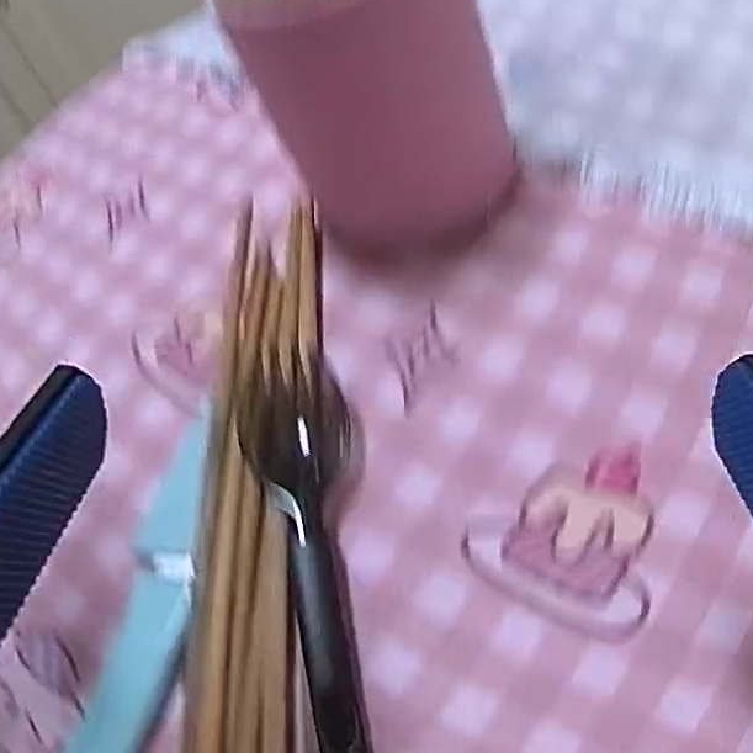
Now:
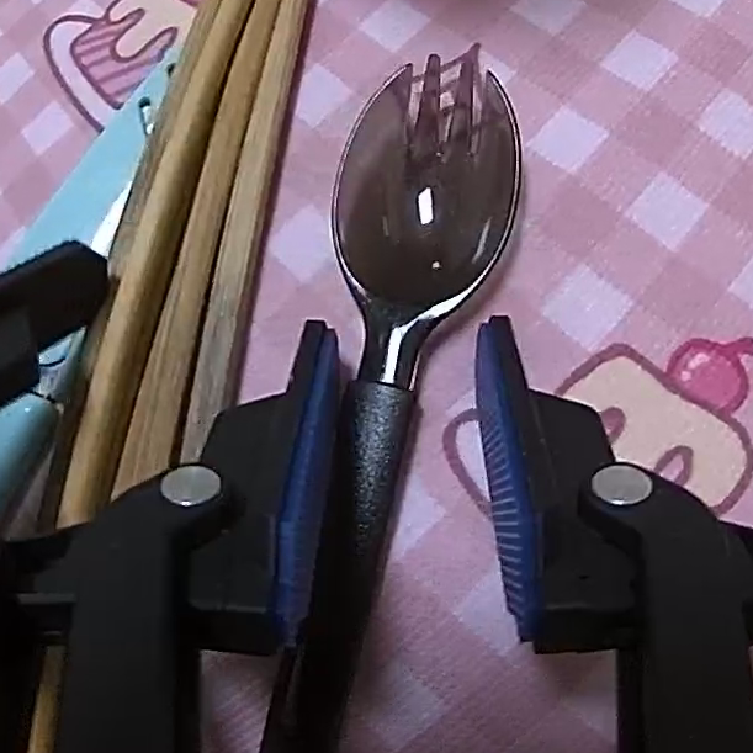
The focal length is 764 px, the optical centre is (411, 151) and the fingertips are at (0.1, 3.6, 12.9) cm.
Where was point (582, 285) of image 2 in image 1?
[525, 441]
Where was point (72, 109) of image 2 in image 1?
[169, 395]
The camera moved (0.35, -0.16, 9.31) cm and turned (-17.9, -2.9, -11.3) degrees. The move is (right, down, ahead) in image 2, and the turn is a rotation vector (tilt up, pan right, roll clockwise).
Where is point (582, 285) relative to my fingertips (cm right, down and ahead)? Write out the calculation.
In image 1: (525, 441)
Lens distortion: too large to triangulate
Depth ≈ 13.3 cm
Right of the camera = (x - centre x) × depth / focal length = (582 - 411) × 13.3 / 764 = 3.0 cm
Down from the camera = (y - centre y) × depth / focal length = (285 - 151) × 13.3 / 764 = 2.3 cm
Offset = (right, down, depth) - fingertips = (3.0, 2.3, 13.3) - (0.1, 3.6, 12.9) = (2.9, -1.3, 0.4) cm
Is that point where the fingertips would close? maybe
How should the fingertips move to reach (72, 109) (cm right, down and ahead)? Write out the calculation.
In image 1: (169, 395)
Lens distortion: large, but it has little effect on this depth
With the camera's turn undone = (169, 395) rotated by (17.9, 2.9, 11.3) degrees = (202, 103)
Parallax in x = 202 - 72 = 130 px
Pixels from centre = 202 - 411 = -209 px
Depth = (focal length × move right - pixels from centre × move ahead) / parallax = (764 × 0.35 - (-209) × 9.31) / 130 = (267.4 - (-1945.79)) / 130 = 2213.19 / 130 = 17.0 cm
Right of the camera ≈ -8.2 cm
Down from the camera ≈ -1.0 cm
Offset = (right, down, depth) - fingertips = (-8.2, -1.0, 17.0) - (0.1, 3.6, 12.9) = (-8.3, -4.6, 4.1) cm
Is that point where the fingertips would close? no
